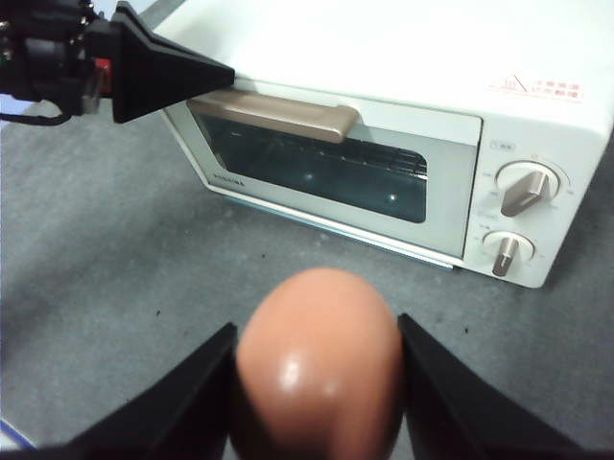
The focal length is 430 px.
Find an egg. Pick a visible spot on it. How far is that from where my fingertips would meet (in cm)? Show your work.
Where the fingertips would meet: at (318, 332), depth ≈ 12.3 cm
Egg: at (320, 350), depth ≈ 8.8 cm
Ahead = object depth − fingertip depth = 8.8 − 12.3 = -3.5 cm
Right of the fingertips ≈ 0.0 cm
Down from the fingertips ≈ -0.5 cm
Straight-line distance = √(ahead² + right² + down²) = √((-3.5)² + 0.0² + (-0.5)²) = 3.5 cm
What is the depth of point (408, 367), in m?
0.099
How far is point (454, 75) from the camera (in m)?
0.268
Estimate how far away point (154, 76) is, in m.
0.292
